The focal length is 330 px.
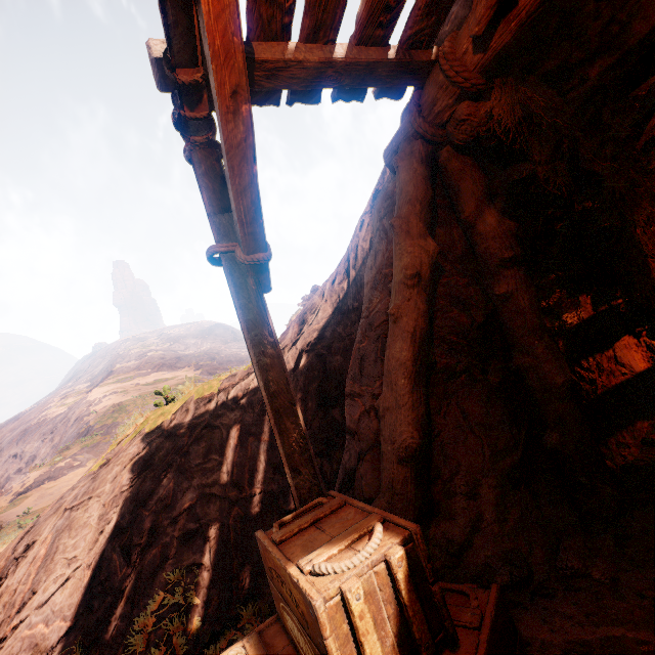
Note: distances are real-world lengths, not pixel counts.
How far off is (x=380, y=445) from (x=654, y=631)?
1902 millimetres

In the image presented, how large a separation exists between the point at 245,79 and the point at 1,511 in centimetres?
3363

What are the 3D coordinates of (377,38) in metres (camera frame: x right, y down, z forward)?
(0.41, -2.37, 2.69)

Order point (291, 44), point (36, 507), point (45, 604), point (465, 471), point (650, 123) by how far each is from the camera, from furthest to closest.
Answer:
1. point (36, 507)
2. point (650, 123)
3. point (45, 604)
4. point (465, 471)
5. point (291, 44)

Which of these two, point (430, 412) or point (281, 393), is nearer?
point (281, 393)

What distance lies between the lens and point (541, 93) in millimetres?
3076

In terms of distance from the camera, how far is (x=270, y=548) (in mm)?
2055

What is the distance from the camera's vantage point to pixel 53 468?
26922 millimetres

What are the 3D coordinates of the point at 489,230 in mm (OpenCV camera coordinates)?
(1623, -968, 3277)

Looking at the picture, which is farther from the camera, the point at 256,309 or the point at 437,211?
the point at 437,211

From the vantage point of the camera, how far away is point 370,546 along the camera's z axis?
169 cm

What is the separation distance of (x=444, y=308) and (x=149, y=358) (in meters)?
68.8

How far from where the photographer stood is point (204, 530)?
3.68 meters

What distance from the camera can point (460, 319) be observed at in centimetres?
334

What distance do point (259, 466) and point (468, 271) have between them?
11.4ft

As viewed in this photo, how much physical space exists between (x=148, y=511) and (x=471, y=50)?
5715 mm

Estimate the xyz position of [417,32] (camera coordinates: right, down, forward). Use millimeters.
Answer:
(745, -2456, 2725)

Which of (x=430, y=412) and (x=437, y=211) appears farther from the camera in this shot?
(x=437, y=211)

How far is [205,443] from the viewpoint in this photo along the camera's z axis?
463cm

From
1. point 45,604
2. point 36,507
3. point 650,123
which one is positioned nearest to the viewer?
point 45,604

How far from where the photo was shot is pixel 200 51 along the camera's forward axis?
6.77 ft

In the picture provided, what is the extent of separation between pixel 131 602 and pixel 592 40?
714 cm

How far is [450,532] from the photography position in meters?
2.74
